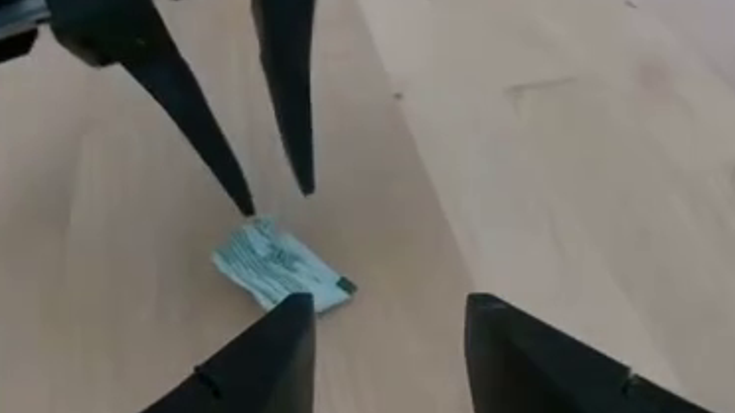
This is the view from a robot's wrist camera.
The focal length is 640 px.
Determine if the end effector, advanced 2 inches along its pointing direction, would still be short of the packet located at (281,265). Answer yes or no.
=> yes
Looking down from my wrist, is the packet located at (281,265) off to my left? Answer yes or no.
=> yes
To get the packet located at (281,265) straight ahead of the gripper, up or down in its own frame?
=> down
